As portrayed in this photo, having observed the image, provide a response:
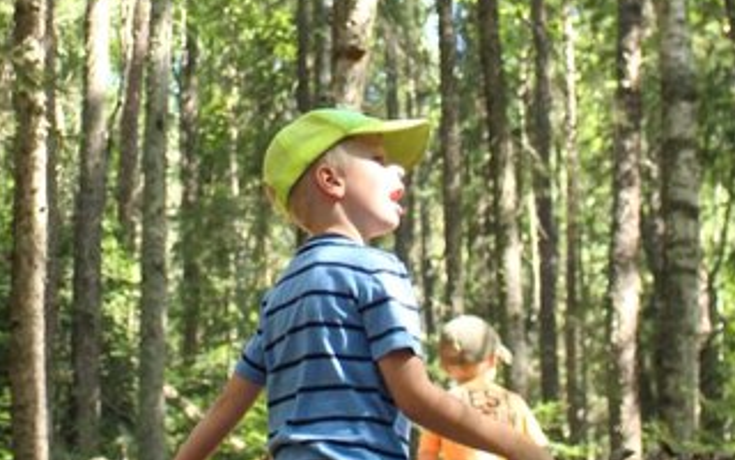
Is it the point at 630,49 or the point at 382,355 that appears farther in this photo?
the point at 630,49

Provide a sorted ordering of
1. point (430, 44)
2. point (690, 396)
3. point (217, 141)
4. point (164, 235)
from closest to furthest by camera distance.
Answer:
point (690, 396) → point (164, 235) → point (217, 141) → point (430, 44)

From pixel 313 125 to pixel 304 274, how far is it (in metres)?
0.39

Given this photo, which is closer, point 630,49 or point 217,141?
point 630,49

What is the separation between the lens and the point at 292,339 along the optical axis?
2.99 meters

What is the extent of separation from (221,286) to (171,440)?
4648 millimetres

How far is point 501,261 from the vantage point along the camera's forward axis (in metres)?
15.4

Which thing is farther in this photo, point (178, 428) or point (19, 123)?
point (178, 428)

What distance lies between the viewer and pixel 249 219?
25180 millimetres

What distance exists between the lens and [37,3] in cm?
883

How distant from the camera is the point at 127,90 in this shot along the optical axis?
18.9 meters

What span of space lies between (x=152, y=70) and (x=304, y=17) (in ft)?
16.8

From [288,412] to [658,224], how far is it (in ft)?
66.3

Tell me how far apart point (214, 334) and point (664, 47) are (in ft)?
53.6

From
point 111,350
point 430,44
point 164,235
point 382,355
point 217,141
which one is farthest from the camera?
point 430,44

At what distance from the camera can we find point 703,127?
76.8 ft

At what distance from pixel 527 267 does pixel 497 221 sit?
19011mm

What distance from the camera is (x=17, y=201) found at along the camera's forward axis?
881 cm

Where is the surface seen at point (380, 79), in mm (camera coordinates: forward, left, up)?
(36047, -335, 4125)

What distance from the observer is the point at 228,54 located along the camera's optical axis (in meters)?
27.1

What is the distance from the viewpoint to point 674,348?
13321 millimetres

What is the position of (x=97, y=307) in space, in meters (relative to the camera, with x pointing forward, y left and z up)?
(16.37, 3.41, -0.98)

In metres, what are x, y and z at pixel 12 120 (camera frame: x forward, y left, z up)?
(10.19, 2.82, 0.87)
